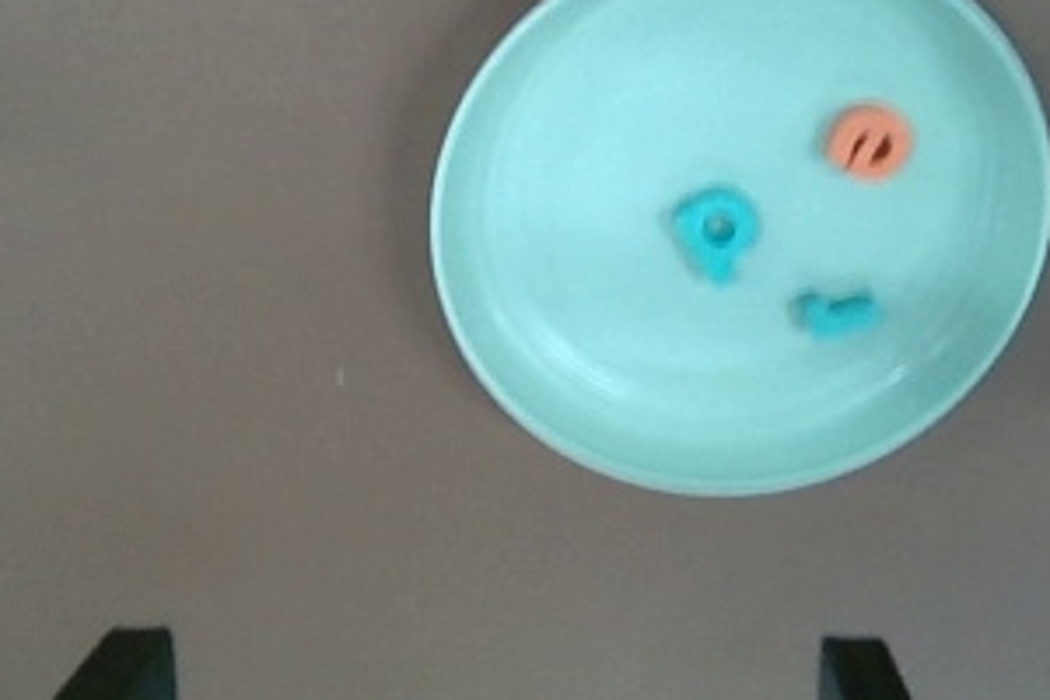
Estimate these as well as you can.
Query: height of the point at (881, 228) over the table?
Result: It's 0 millimetres up.
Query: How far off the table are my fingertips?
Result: The tips are 287 millimetres up.
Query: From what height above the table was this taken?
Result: The camera is at 415 millimetres.
